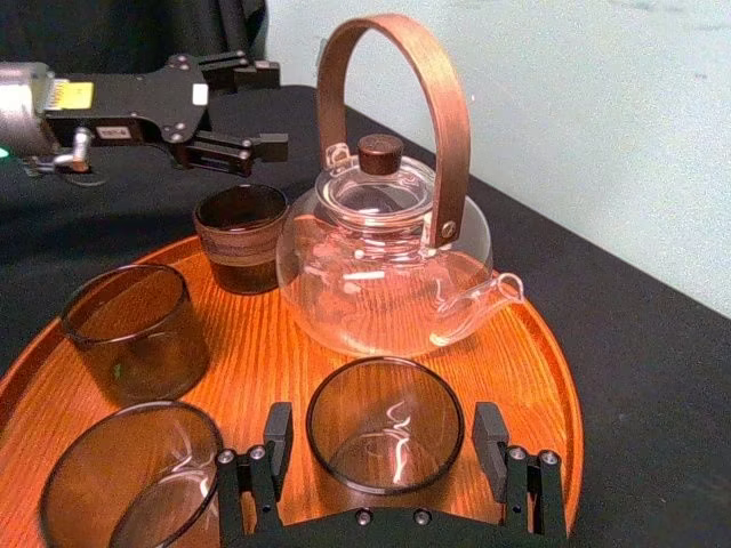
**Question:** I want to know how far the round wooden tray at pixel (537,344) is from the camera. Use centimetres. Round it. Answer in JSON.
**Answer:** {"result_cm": 29}

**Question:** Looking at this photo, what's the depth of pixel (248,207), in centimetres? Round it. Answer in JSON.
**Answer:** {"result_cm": 35}

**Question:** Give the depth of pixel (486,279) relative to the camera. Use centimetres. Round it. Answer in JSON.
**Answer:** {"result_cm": 27}

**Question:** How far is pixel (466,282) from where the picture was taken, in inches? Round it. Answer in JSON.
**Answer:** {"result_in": 10}

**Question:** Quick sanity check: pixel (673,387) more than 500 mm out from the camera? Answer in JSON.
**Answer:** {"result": false}

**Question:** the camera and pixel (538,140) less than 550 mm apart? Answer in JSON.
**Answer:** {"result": true}

